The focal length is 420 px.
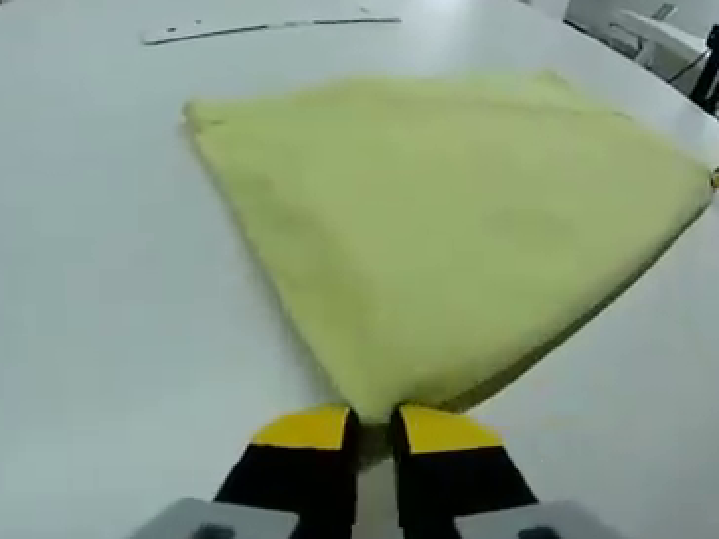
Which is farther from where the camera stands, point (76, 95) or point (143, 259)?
point (76, 95)

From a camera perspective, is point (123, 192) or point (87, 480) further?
point (123, 192)

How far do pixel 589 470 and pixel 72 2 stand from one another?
800 millimetres

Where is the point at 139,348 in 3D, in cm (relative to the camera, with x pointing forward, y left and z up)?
(13.8, 8.1, -3.1)

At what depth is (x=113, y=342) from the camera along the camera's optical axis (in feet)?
0.450

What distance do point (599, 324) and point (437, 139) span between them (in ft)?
0.469

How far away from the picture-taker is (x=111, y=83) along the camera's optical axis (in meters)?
0.265

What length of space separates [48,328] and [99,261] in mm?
40

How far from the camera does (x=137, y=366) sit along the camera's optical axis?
134 millimetres

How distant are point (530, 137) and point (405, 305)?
0.596 ft

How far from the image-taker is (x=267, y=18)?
1.274ft

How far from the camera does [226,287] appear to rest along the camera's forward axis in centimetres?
16.2

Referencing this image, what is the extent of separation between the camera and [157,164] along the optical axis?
0.677ft

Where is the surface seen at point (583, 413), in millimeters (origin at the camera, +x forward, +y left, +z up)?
(140, -87, -59)

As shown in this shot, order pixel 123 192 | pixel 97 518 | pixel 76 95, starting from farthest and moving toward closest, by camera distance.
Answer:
pixel 76 95
pixel 123 192
pixel 97 518

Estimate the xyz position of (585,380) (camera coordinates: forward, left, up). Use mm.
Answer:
(151, -93, -48)

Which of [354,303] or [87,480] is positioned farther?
[354,303]

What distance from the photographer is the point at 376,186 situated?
0.200m

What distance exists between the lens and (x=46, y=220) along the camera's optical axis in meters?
0.169

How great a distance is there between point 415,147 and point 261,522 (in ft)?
0.690

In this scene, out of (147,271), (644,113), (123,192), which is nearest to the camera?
(147,271)

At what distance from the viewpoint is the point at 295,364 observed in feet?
0.476

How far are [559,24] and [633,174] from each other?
0.568 m
